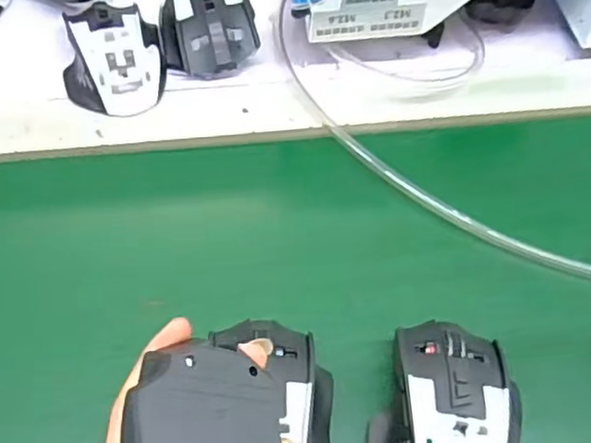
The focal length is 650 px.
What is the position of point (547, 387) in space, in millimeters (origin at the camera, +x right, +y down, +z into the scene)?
(142, 95, 382)

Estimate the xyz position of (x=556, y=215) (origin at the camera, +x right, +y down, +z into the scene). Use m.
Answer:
(0.215, -0.004, 0.566)

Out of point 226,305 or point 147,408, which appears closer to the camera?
point 147,408

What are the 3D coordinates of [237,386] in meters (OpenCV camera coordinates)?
(-0.024, 0.068, 0.265)

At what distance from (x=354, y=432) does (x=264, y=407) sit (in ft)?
0.363

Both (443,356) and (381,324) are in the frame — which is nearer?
(443,356)

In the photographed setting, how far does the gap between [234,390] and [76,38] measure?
0.311m

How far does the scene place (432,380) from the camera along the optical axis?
342 millimetres

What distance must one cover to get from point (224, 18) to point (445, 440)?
1.087 feet

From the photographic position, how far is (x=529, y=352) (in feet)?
1.284

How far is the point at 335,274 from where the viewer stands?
1.470 ft

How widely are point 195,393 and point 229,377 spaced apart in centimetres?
1.9

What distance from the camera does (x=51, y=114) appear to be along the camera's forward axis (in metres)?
0.457

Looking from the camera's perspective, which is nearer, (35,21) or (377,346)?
(377,346)

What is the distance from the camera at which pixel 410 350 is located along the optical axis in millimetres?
360

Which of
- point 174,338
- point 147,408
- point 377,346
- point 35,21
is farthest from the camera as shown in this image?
point 35,21

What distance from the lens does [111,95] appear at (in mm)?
460

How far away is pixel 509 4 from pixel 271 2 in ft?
0.625

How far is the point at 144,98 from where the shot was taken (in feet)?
1.536

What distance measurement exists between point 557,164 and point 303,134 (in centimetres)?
22.1

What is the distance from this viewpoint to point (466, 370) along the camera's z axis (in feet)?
1.145

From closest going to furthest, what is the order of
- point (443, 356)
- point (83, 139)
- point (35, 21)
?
1. point (443, 356)
2. point (83, 139)
3. point (35, 21)

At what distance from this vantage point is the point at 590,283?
42.3 centimetres
